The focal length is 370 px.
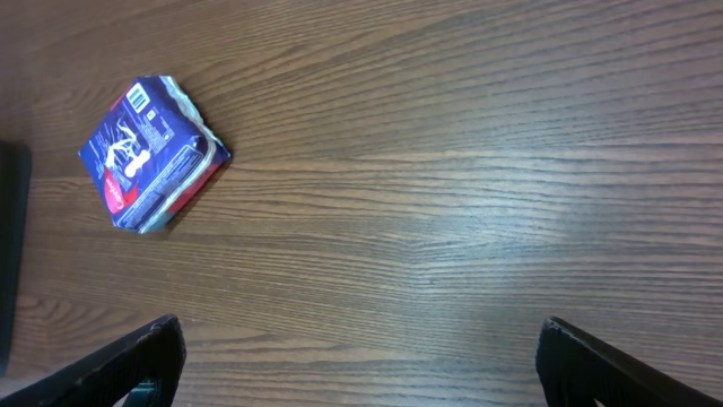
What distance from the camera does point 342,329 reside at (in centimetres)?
31.6

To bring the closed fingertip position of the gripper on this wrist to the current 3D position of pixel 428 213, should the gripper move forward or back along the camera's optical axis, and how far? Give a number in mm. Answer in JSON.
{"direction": "forward", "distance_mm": 206}

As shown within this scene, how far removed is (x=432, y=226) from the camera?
298mm

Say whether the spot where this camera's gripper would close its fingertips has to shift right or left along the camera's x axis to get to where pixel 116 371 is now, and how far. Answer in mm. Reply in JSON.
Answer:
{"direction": "left", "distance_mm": 46}

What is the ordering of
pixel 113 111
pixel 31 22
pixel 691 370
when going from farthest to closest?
pixel 31 22 > pixel 113 111 > pixel 691 370

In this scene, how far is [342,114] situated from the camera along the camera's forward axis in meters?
0.341

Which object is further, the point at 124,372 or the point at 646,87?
the point at 646,87

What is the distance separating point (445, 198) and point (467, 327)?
101 mm

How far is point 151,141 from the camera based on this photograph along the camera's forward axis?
351 millimetres

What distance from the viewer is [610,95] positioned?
10.30 inches

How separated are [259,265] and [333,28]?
24.2cm

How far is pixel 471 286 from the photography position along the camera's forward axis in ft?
0.922

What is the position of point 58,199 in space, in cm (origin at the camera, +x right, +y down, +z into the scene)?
(-40.4, -0.3, 48.9)

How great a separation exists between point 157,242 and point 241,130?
0.526 ft

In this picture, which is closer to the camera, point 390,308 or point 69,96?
point 390,308

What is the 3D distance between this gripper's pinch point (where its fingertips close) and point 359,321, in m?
0.226

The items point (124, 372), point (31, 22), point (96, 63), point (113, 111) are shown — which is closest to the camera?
point (124, 372)

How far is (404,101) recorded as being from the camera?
32.0 cm

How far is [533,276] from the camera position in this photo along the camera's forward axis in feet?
0.872

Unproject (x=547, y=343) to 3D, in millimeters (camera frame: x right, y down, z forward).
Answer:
(47, 35, 90)

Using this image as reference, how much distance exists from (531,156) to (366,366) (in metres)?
0.214

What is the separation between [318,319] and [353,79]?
22.1cm

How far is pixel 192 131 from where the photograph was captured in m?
0.348

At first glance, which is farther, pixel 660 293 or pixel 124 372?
pixel 660 293

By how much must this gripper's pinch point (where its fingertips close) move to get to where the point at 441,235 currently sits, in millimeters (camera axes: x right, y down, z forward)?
(67, -8, 199)

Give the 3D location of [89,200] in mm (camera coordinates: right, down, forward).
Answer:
(-343, -1, 463)

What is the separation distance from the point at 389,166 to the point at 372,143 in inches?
1.09
